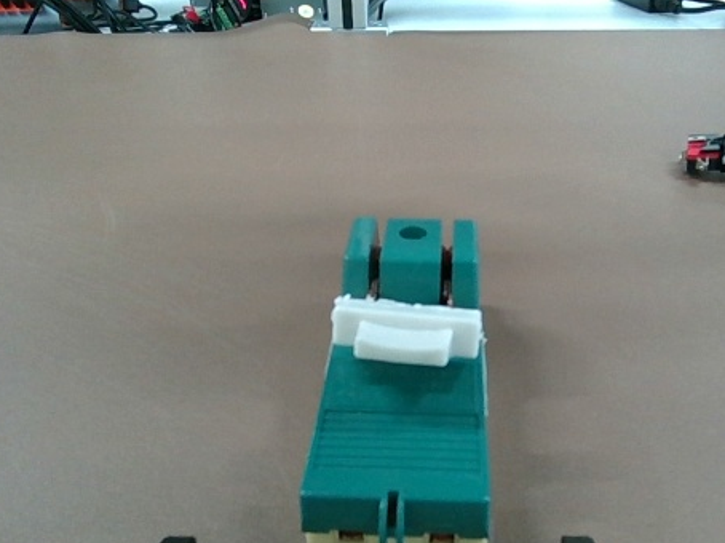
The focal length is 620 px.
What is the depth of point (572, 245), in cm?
28.7
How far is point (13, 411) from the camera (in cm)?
19.9
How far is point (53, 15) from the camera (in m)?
0.685
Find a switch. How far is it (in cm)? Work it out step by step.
Location: (396, 430)
Opposite edges: (321, 395), (487, 395)
Size in the image = 487 − 321 = 166 px
True size ≈ 4.3 cm
Depth = focal length × true size / size in the image = 620 × 4.3 / 166 = 16.1 cm
